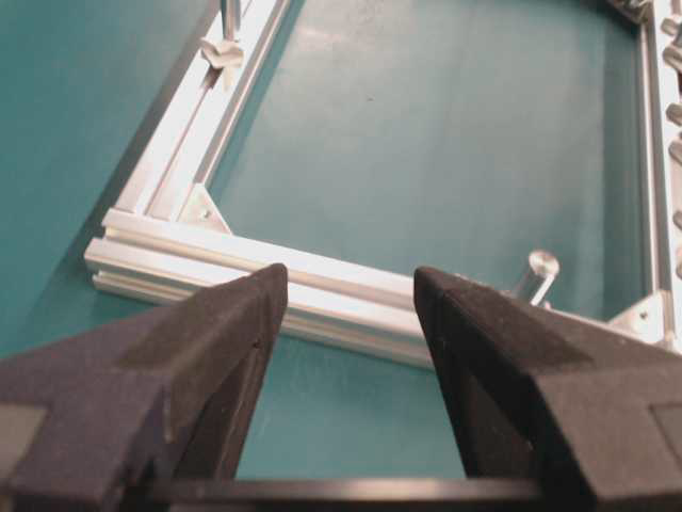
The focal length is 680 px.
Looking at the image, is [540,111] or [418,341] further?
[540,111]

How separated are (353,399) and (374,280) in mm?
57

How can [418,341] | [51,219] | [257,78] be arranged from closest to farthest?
[418,341] → [51,219] → [257,78]

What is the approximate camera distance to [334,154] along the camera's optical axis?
0.401m

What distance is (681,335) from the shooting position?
31.8 cm

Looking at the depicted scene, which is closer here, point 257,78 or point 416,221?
point 416,221

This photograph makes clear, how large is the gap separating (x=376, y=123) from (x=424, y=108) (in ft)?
0.114

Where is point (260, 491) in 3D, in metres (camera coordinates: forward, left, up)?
(0.070, 0.007, -0.025)

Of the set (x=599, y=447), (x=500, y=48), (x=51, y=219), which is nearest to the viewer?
(x=599, y=447)

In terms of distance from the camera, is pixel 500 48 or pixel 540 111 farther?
pixel 500 48

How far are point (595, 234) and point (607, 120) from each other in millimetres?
96

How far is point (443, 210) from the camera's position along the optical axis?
15.09 inches

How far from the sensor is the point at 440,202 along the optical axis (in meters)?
0.387

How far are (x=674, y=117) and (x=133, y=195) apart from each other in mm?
312

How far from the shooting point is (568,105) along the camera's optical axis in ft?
1.446

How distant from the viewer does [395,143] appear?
410mm

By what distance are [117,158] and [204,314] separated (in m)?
0.307

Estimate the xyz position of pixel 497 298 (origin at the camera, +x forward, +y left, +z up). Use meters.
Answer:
(0.117, -0.029, -0.008)

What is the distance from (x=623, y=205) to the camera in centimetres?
39.5

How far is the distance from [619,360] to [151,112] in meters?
0.371

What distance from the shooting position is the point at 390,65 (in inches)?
17.68

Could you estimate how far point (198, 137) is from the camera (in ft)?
1.212

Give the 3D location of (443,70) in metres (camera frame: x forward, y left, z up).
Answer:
(0.450, -0.076, 0.120)
